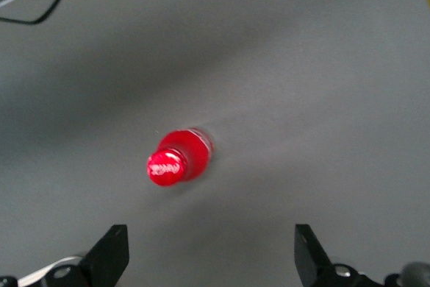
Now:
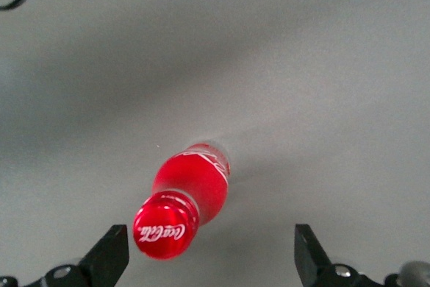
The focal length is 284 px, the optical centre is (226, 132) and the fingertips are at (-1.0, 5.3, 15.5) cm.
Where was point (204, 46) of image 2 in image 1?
[193, 52]
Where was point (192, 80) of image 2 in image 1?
[183, 78]
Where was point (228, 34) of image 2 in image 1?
[212, 42]
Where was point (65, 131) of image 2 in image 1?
[76, 123]
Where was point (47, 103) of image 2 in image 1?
[66, 99]
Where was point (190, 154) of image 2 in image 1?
[181, 130]
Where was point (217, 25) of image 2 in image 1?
[203, 35]
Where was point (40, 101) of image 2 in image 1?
[60, 97]
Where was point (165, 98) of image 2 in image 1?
[161, 93]
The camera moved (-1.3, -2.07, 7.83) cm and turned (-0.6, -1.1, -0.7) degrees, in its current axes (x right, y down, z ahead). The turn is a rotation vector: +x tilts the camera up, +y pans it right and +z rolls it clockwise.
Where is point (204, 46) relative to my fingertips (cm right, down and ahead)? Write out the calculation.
Match in image 1: (193, 52)
Lens distortion: small
With the camera's turn undone = (193, 52) rotated by (0.6, 1.1, 0.7) degrees = (199, 49)
Disparity in x = 199 - 204 = -5 px, too small to triangulate
Depth: about 30.2 cm
Right of the camera = (x - centre x) * depth / focal length = (204 - 226) * 30.2 / 284 = -2.3 cm
Down from the camera = (y - centre y) * depth / focal length = (46 - 132) * 30.2 / 284 = -9.1 cm
From the fingertips = (right, down, depth) - fingertips = (-2.3, -9.1, 30.2) - (-1.0, 5.3, 15.5) = (-1.3, -14.4, 14.7) cm
Would closing now pinch that exact spot? no
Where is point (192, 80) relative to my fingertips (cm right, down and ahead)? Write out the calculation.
Match in image 1: (183, 78)
Lens distortion: small
With the camera's turn undone = (183, 78) rotated by (0.6, 1.1, 0.7) degrees = (189, 75)
Disparity in y = 75 - 80 = -5 px, too small to triangulate
Depth: about 30.3 cm
Right of the camera = (x - centre x) * depth / focal length = (192 - 226) * 30.3 / 284 = -3.6 cm
Down from the camera = (y - centre y) * depth / focal length = (80 - 132) * 30.3 / 284 = -5.5 cm
From the fingertips = (right, down, depth) - fingertips = (-3.6, -5.5, 30.3) - (-1.0, 5.3, 15.5) = (-2.6, -10.8, 14.8) cm
Would closing now pinch that exact spot? no
